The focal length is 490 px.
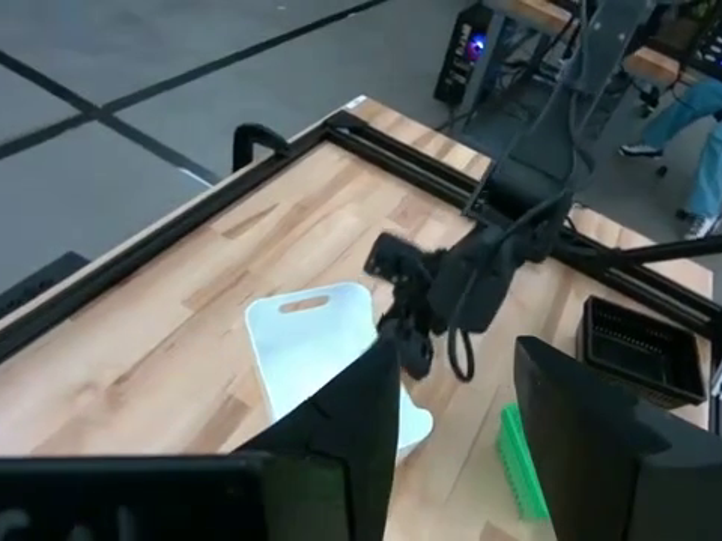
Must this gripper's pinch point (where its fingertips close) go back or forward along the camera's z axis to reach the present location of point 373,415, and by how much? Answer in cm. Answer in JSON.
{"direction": "back", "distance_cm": 3.6}

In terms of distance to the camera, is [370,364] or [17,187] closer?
[370,364]

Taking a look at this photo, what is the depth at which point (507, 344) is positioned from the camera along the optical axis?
64.5 cm

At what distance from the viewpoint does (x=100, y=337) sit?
1.803ft

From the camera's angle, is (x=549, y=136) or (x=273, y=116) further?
(x=273, y=116)

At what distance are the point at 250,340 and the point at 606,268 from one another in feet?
1.855

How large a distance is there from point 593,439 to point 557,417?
0.042ft

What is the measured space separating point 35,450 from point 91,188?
166.9 centimetres

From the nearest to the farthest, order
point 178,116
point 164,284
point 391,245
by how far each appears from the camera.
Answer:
point 391,245 → point 164,284 → point 178,116

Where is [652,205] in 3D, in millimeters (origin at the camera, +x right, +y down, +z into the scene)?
(1581, -357, 2487)

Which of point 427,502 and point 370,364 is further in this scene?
point 427,502

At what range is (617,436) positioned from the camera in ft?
0.196

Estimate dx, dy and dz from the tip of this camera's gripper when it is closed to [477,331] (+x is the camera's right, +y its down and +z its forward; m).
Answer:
(0.076, 0.031, 0.291)

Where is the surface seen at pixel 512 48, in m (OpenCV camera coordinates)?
(0.846, -1.239, 2.646)

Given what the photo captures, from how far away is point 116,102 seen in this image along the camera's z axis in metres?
2.296

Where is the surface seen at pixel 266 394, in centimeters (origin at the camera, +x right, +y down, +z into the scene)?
(-10.0, 13.4, 53.8)

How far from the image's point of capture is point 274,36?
10.095 ft

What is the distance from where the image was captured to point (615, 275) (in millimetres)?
763

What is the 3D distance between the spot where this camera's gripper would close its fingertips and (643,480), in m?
0.055

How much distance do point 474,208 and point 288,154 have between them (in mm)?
459

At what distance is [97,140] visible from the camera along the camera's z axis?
2093mm

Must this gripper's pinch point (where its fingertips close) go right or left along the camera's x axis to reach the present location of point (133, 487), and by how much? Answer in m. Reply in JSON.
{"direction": "left", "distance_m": 0.038}

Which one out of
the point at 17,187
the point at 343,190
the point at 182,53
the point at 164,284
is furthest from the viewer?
the point at 182,53

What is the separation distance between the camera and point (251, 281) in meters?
0.640

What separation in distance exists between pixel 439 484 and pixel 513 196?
1.008ft

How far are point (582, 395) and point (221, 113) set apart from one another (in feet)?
8.410

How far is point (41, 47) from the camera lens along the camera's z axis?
2.480 m
